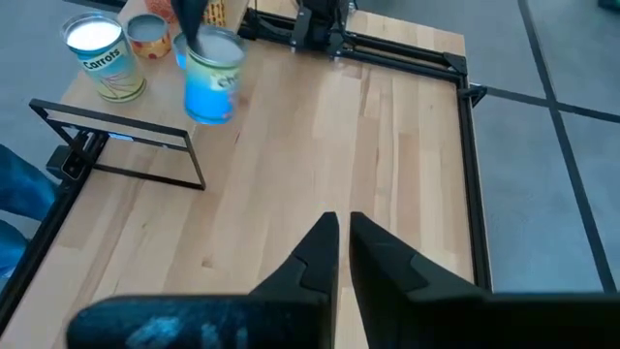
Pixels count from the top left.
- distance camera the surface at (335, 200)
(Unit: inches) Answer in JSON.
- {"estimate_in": 23.7}
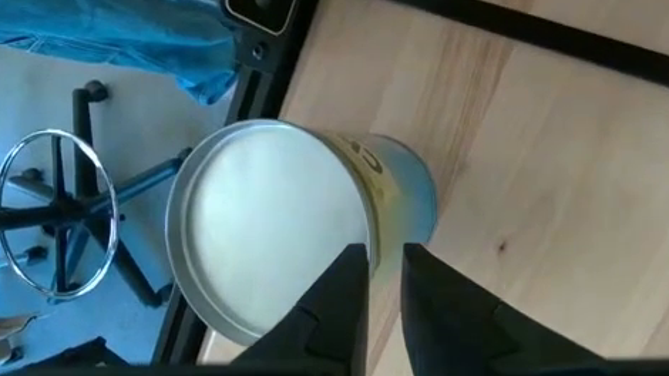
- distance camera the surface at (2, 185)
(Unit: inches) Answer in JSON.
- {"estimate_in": 50.1}
